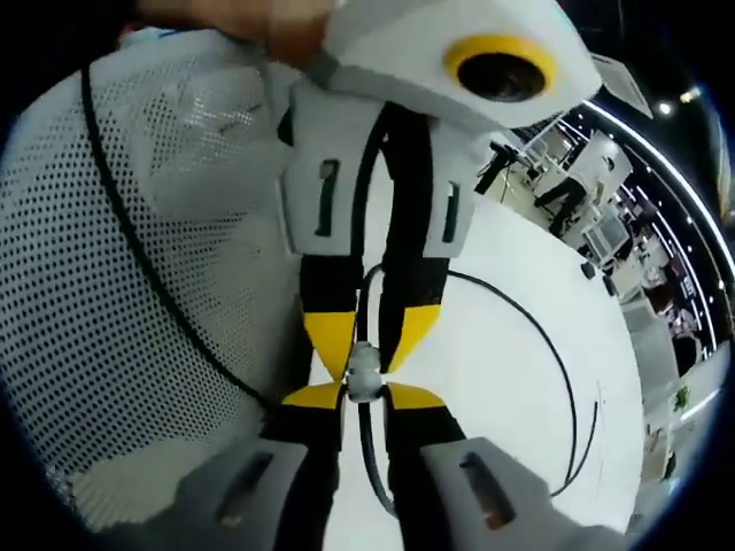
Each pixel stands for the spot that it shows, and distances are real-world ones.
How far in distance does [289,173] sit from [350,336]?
2.54 inches

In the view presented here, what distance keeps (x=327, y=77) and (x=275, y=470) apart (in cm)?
10.5

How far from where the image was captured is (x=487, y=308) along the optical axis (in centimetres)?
30.2

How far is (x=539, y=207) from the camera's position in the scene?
10.562ft

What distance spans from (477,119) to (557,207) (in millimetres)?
4385

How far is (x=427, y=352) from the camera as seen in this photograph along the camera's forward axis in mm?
237

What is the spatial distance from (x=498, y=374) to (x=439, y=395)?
0.094 m

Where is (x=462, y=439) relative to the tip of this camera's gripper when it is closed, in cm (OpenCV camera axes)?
(2.5, -1.2, -6.6)

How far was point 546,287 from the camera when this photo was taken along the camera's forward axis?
393 mm

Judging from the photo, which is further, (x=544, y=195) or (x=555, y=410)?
(x=544, y=195)

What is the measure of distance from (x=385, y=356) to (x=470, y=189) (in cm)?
8.9

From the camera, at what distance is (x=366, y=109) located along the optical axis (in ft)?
0.197

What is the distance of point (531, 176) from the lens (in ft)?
11.835

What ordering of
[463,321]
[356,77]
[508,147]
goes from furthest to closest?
[508,147] > [463,321] > [356,77]

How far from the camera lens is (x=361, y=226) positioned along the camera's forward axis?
0.274 ft

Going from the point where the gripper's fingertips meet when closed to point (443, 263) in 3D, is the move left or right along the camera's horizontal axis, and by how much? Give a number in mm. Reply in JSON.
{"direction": "right", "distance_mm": 29}

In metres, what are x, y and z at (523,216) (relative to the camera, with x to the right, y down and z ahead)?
(2.080, -0.828, 2.696)

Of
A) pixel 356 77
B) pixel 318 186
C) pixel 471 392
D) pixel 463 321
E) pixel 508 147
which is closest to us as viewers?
pixel 356 77

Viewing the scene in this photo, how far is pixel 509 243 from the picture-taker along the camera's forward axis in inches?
16.88

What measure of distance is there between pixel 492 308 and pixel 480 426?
16.4cm

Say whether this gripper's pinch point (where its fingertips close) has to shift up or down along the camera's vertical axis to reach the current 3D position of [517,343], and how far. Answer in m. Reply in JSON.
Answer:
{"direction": "down", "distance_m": 0.030}

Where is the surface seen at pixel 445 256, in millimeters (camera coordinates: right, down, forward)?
(33, -9, 100)

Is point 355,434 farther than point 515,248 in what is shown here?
No

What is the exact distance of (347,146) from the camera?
0.065 m

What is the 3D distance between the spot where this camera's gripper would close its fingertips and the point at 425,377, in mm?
115

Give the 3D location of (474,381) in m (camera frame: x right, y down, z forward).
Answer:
(0.118, 0.115, 0.232)
